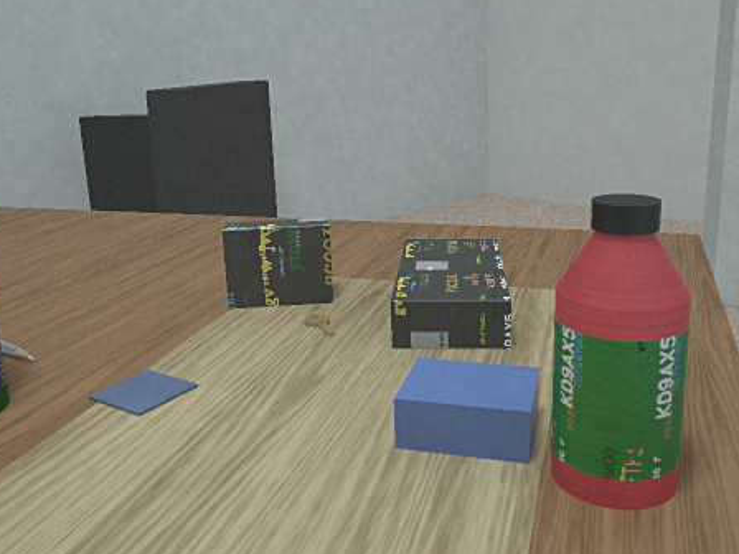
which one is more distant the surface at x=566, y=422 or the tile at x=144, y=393 The tile at x=144, y=393.
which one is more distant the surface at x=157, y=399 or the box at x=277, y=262 The box at x=277, y=262.
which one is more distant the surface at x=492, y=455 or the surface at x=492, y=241 The surface at x=492, y=241.
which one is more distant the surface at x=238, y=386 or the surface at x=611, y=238 The surface at x=238, y=386.
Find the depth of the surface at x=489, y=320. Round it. 53 centimetres.
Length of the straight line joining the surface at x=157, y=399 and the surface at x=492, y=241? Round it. 34 centimetres.
